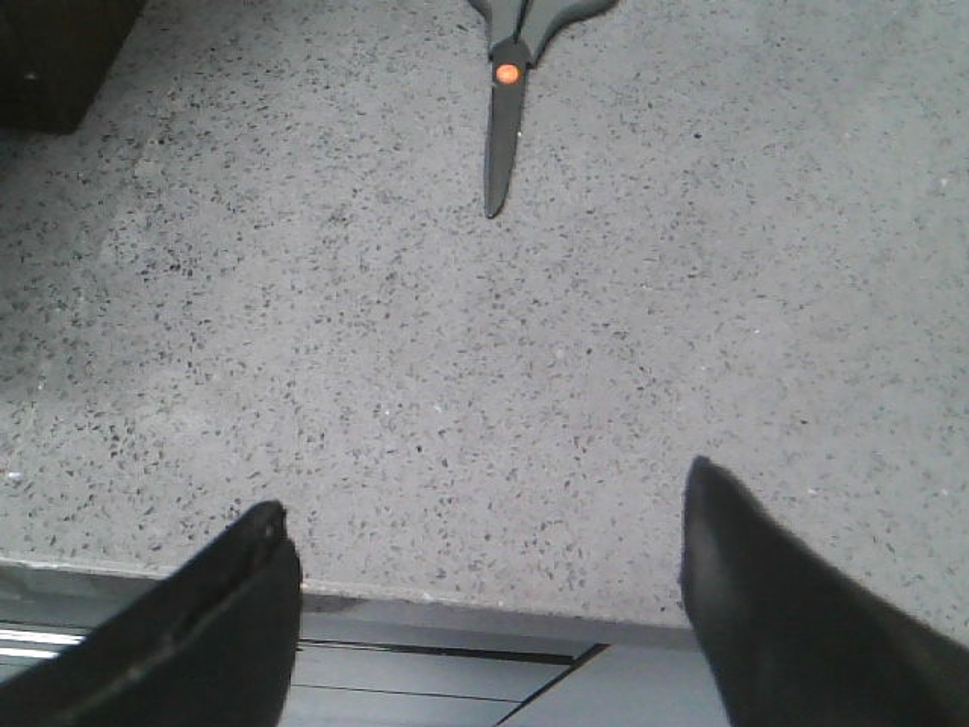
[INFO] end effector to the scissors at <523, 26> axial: 0.294 m
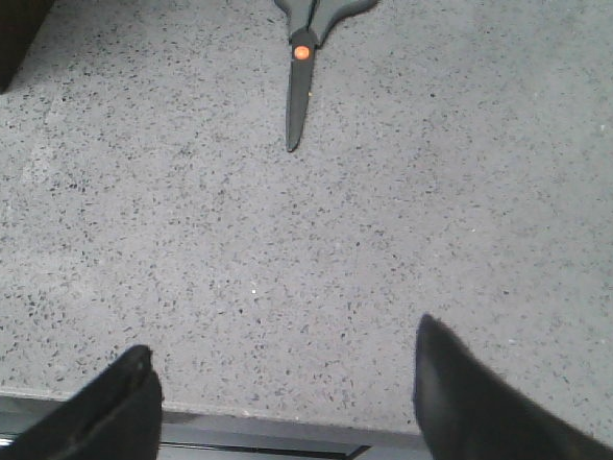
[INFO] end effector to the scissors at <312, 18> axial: 0.297 m
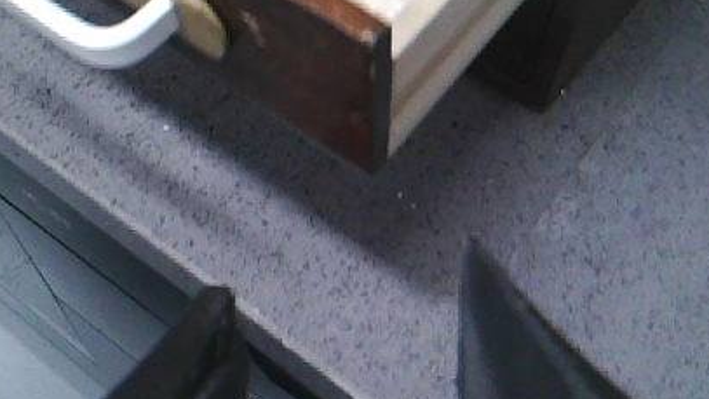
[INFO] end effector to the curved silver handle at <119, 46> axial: 0.166 m
